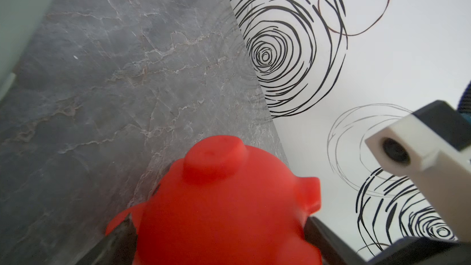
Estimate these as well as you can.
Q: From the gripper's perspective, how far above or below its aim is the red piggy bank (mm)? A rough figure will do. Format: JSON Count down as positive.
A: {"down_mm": -18}
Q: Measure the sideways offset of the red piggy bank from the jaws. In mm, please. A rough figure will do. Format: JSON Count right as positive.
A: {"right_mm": 1}
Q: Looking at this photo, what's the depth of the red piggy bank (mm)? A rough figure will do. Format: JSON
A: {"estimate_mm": 76}
